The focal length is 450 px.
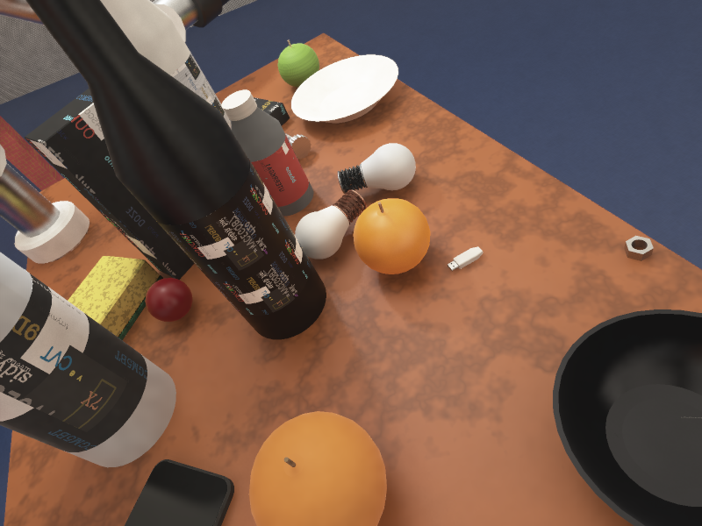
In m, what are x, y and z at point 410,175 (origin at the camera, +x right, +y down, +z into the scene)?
(0.059, -0.086, 0.449)

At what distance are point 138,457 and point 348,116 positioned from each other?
419mm

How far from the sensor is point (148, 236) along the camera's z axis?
1.471 ft

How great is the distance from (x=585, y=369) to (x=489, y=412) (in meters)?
0.068

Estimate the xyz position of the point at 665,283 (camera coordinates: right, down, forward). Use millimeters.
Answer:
(224, 15, 323)

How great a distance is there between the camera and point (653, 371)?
11.06 inches

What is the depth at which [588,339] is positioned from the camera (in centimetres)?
27.3

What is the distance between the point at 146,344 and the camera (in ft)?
1.464

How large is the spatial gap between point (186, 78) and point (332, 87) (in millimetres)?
226

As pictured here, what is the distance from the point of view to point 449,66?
6.325ft

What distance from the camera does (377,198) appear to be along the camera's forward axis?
47.4 cm

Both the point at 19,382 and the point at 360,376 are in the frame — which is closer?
the point at 19,382

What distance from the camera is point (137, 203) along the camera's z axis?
0.430 meters

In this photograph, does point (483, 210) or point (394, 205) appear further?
point (483, 210)

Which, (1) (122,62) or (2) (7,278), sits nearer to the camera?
(1) (122,62)

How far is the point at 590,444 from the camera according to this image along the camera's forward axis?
263 mm

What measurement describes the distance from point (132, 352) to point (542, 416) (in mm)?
309
